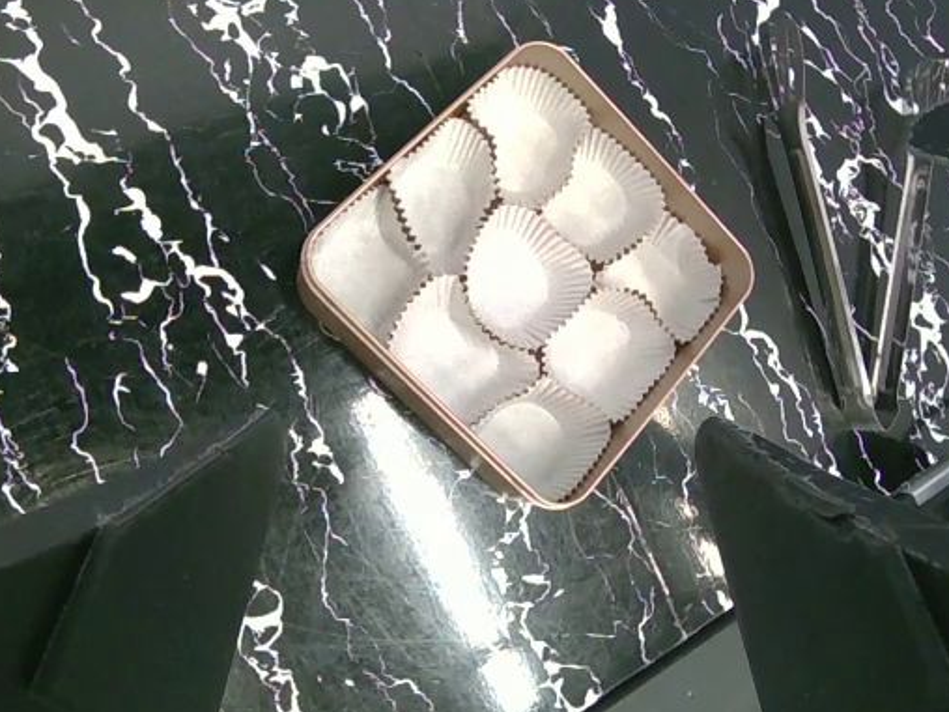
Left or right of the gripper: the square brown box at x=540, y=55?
From the hand's current position, the square brown box is to the right.
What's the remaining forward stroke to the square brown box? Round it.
The fingertips would draw even with the square brown box after a forward move of 29 cm.
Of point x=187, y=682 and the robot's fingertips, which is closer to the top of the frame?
The robot's fingertips are nearer the top of the frame than point x=187, y=682.
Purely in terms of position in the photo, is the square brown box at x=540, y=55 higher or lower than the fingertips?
The square brown box at x=540, y=55 is higher in the photo.
